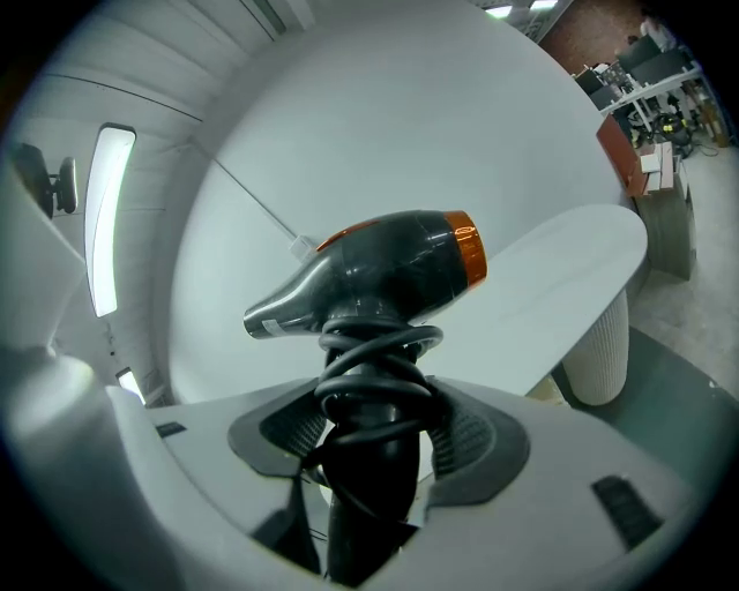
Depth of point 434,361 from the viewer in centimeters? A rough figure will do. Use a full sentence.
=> Measured from the camera, point 434,361 is 43 centimeters away.
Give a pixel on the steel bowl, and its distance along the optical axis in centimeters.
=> I can't find the steel bowl in this picture.
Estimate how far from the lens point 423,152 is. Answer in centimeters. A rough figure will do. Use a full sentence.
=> Seen from the camera, point 423,152 lies at a depth of 54 centimeters.
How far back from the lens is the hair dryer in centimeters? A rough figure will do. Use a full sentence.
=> Looking through the camera, the hair dryer is about 10 centimeters away.
